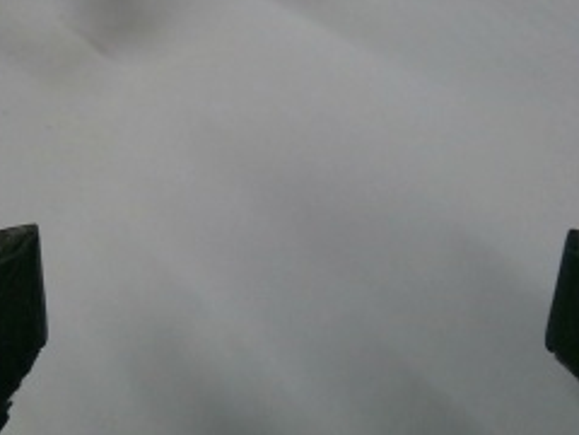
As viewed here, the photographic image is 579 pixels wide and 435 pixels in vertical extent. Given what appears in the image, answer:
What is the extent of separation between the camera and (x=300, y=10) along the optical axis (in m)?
0.219

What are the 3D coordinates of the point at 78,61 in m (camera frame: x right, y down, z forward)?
(-0.088, -0.065, 0.209)

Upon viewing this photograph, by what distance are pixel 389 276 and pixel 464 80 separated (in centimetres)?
8.4

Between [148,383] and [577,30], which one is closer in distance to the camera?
[148,383]

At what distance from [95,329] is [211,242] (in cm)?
4.0

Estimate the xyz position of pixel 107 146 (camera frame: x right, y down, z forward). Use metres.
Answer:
(-0.064, -0.025, 0.179)

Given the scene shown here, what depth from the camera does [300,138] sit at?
0.175m

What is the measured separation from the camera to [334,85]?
0.190 meters

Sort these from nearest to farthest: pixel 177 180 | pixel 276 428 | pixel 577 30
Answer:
pixel 276 428, pixel 177 180, pixel 577 30

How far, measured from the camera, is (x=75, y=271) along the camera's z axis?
0.491ft

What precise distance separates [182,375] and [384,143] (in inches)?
3.74

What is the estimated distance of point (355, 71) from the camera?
194 millimetres

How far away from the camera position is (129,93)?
7.67 inches

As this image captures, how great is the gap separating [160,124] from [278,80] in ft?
0.152

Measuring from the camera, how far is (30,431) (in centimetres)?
12.3

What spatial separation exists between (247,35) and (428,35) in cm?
7.1

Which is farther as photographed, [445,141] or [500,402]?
[445,141]

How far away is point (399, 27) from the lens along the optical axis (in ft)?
0.681

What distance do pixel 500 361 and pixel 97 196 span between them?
0.125 m

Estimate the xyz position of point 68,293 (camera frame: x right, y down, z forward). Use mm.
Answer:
(-63, 22, 145)

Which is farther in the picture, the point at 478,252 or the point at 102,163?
the point at 102,163

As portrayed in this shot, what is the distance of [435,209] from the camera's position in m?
0.156

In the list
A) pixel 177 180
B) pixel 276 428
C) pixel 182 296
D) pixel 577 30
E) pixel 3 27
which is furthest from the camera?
pixel 3 27
